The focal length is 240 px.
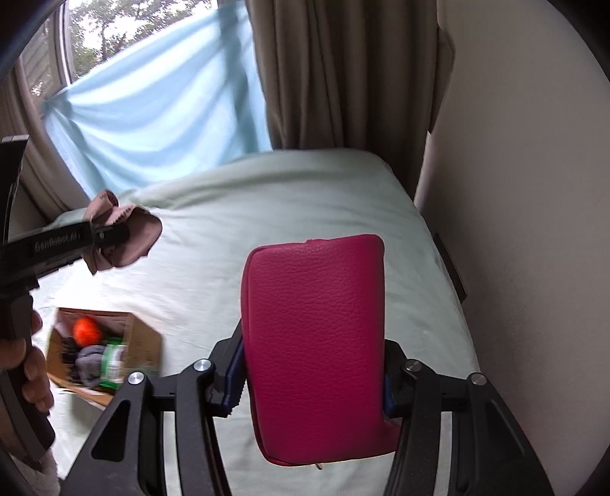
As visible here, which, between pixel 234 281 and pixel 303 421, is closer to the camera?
pixel 303 421

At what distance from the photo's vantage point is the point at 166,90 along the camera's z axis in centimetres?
62.0

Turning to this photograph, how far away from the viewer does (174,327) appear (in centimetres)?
38.8

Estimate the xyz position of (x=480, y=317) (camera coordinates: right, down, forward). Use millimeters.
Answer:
(460, 149, 471)

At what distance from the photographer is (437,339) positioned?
0.33m

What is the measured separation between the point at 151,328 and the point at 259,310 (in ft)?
1.21

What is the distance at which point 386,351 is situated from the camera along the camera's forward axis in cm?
8.9

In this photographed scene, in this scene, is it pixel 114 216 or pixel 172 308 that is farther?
pixel 172 308

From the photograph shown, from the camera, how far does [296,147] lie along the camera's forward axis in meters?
0.69

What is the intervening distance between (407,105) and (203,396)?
0.86 metres

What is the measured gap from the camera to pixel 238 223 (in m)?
0.54

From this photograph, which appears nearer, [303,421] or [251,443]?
[303,421]

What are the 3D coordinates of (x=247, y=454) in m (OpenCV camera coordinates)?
(-0.085, 0.288, 0.250)

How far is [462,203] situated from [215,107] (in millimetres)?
927

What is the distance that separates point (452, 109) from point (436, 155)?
177mm

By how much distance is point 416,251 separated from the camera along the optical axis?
45.0cm

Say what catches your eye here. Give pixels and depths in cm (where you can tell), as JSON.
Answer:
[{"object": "open cardboard box", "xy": [147, 344], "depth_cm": 31.8}, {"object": "orange fuzzy ball", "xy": [87, 330]}, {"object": "magenta leather pouch", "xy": [317, 344], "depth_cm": 8.3}]

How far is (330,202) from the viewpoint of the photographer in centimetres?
55.3
